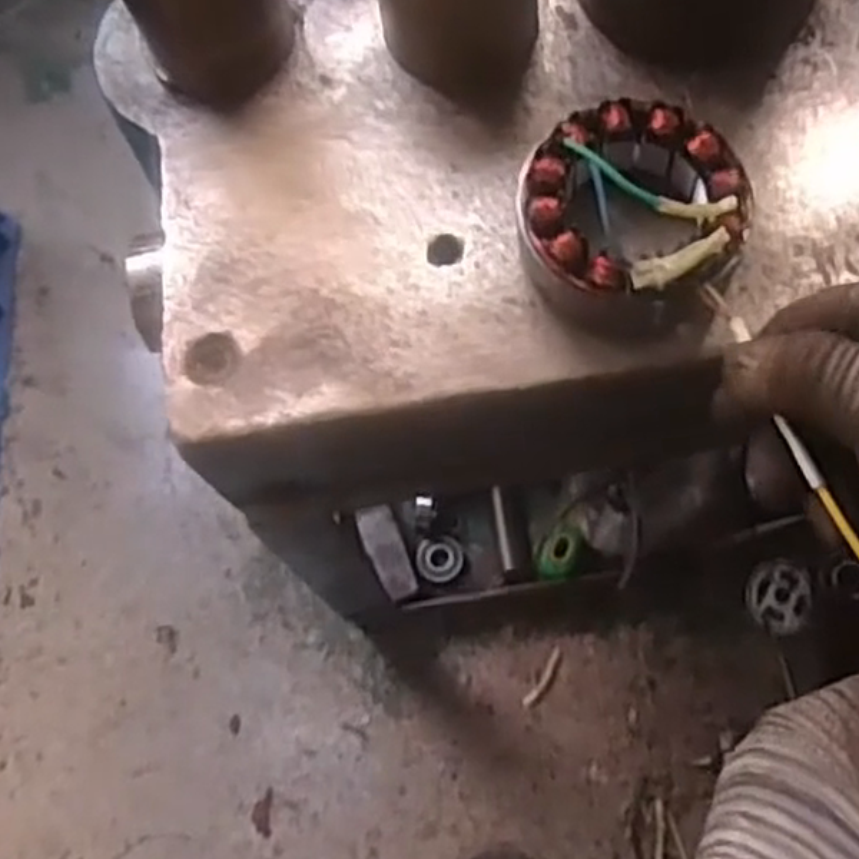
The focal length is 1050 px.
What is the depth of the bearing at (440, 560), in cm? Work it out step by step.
Opposite edges: (443, 535), (443, 586)
True span: about 4.0 cm
Span in pixels = 586 - 535 = 51 px
Depth = focal length * true span / span in pixels = 1050 * 4.0 / 51 = 82.4 cm
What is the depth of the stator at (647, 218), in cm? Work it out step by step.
Opposite edges: (632, 98), (632, 337)
True span: about 9.2 cm
Span in pixels = 337 - 98 = 239 px
Depth = focal length * true span / span in pixels = 1050 * 9.2 / 239 = 40.4 cm
